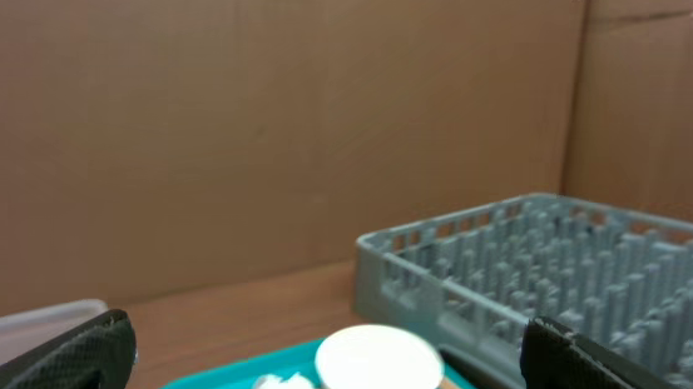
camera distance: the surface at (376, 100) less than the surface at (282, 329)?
Nope.

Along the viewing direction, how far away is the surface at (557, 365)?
Roughly 8.3 cm.

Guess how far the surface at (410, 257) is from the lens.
Roughly 63.5 cm.

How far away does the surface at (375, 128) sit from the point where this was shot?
Roughly 72.0 cm.

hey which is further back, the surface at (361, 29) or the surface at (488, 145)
The surface at (488, 145).

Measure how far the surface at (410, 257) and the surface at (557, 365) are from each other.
Roughly 55.8 cm.

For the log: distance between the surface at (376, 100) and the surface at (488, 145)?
Roughly 29.7 cm.

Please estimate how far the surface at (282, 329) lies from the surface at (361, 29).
Roughly 48.0 cm.

